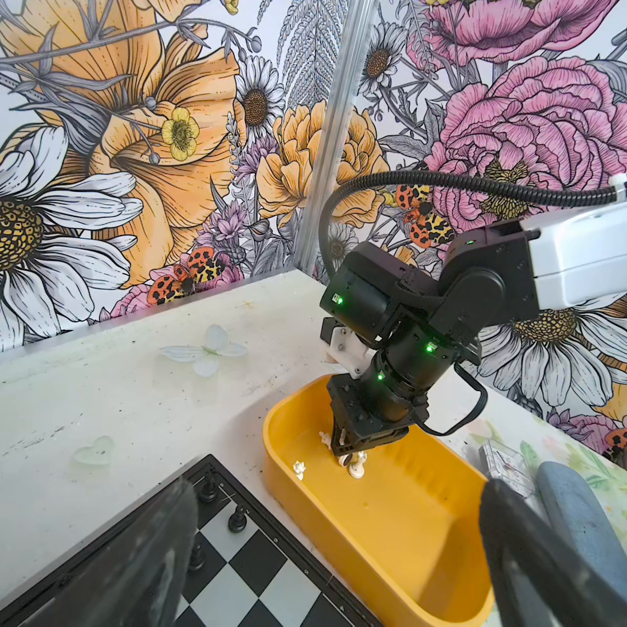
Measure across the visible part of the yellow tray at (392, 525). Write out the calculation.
True size: about 17.0 cm
Opposite edges: (326, 558), (452, 452)
Size in pixels = sqrt((452 - 326)^2 + (558 - 452)^2) = 165 px
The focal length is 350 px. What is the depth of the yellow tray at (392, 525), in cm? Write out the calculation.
Distance = focal length * true size / size in pixels = 350 * 17.0 / 165 = 36.1 cm
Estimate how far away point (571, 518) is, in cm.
40.5
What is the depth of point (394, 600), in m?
0.267
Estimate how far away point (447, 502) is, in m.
0.401
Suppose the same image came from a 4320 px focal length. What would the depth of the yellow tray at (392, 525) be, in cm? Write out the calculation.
Distance = focal length * true size / size in pixels = 4320 * 17.0 / 165 = 445.1 cm
